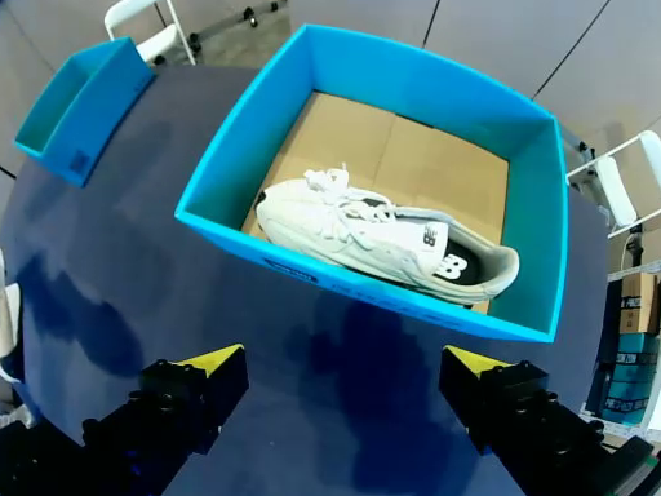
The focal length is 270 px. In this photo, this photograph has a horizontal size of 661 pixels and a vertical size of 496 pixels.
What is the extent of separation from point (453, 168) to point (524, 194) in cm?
11.6

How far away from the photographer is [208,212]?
0.257m

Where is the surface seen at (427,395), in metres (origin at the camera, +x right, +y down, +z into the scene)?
(0.125, 0.194, 0.302)

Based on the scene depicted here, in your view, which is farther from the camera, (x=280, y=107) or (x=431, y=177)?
(x=431, y=177)

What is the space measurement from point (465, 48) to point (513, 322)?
1639mm

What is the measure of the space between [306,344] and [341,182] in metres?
0.196

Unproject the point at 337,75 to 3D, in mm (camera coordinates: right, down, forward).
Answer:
(8, -261, 354)

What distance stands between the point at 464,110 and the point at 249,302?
1.316 feet

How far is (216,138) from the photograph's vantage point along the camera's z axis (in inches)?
9.08

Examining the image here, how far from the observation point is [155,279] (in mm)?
339

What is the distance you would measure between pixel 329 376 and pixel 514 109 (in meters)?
0.434

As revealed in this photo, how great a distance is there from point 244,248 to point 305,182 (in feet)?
0.354

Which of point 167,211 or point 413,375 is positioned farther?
point 167,211

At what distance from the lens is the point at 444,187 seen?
1.195 ft

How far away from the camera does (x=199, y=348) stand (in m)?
0.317

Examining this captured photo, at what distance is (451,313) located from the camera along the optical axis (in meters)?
0.193

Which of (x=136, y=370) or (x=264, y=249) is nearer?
(x=264, y=249)

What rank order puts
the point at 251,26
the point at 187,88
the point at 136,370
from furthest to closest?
the point at 251,26 > the point at 187,88 > the point at 136,370

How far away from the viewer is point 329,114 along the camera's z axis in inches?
15.38

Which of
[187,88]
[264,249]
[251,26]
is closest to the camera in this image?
[264,249]

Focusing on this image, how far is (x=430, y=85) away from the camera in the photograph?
0.311m

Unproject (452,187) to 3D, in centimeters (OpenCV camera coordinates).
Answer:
(17.8, -8.9, 36.4)

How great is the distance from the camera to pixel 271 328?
1.065ft
